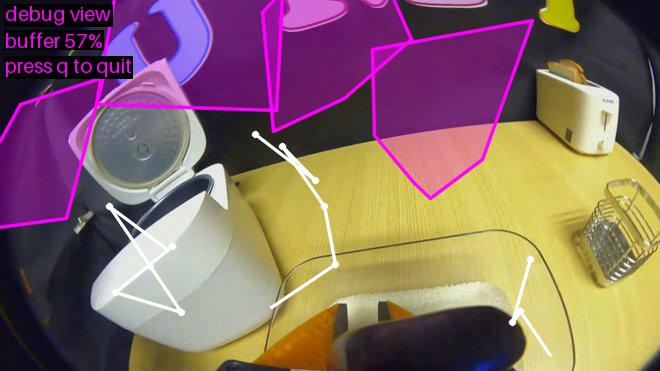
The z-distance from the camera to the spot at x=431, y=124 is 48 cm.
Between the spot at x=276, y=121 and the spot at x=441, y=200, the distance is 37 cm.
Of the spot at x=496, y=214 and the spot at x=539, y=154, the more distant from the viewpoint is the spot at x=539, y=154.
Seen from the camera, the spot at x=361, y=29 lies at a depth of 32 cm.
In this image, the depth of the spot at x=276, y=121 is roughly 49 cm.
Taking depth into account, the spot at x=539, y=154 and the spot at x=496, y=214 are 23 cm apart.
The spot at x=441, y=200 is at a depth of 34 cm.
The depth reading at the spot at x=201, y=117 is 46 cm.
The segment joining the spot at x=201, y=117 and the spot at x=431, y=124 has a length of 51 cm.
